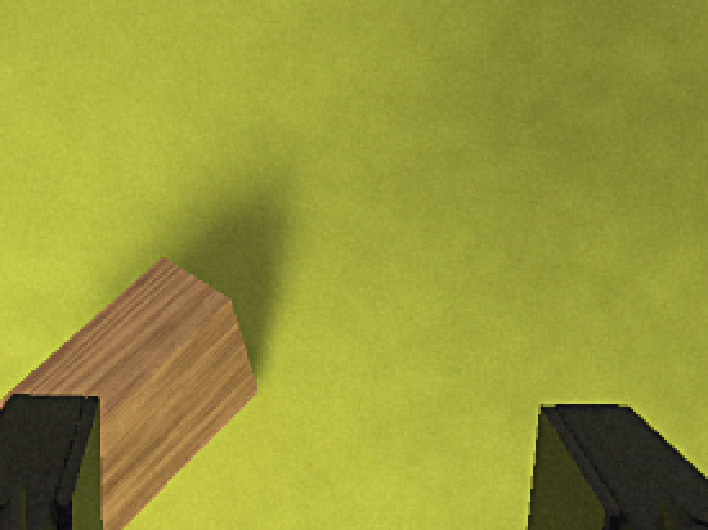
Query: Figure out the depth difference between pixel (292, 173) and the closer pixel (166, 412)
In mm, please. Roughly is fine.
Result: Pixel (292, 173) is farther by 80 mm.
Query: If you measured straight from pixel (271, 1) to the block at pixel (153, 382) with a ruler, what would you get in mm? Roughly is fine.
Result: Roughly 196 mm in a straight line.
Query: Tell me the distance between the camera and the block at pixel (153, 382). In mm, please. Roughly is fine.
Result: Roughly 225 mm.
Query: Checking: how far is pixel (601, 70) from my camera right now in mm? Roughly is fine.
Result: Roughly 328 mm from the viewpoint.
